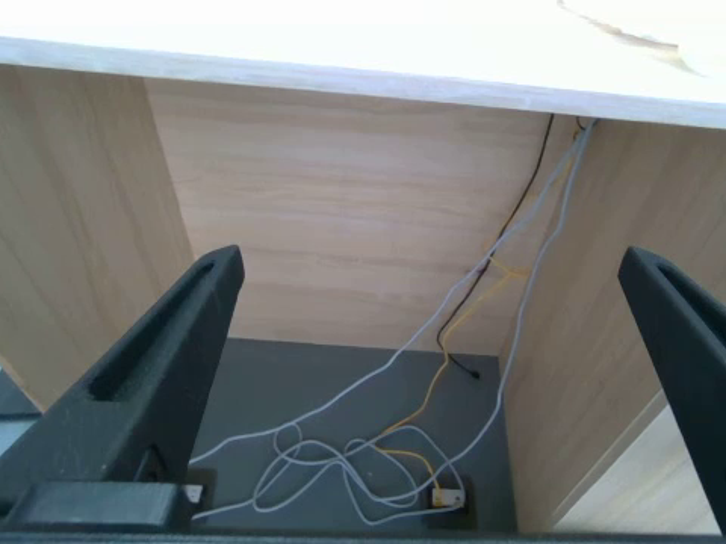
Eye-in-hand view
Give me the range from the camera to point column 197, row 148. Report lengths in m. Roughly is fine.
Somewhere near 0.97 metres.
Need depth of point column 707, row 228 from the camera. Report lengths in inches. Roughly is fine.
21 inches from the camera.
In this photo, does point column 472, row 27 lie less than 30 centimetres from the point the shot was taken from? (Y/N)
N
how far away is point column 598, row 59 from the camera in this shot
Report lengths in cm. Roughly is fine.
Point column 598, row 59 sits about 35 centimetres away.
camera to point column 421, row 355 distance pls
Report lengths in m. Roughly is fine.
Depth: 1.33 metres.
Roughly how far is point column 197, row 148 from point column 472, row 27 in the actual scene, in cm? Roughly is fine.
Somewhere around 71 centimetres.
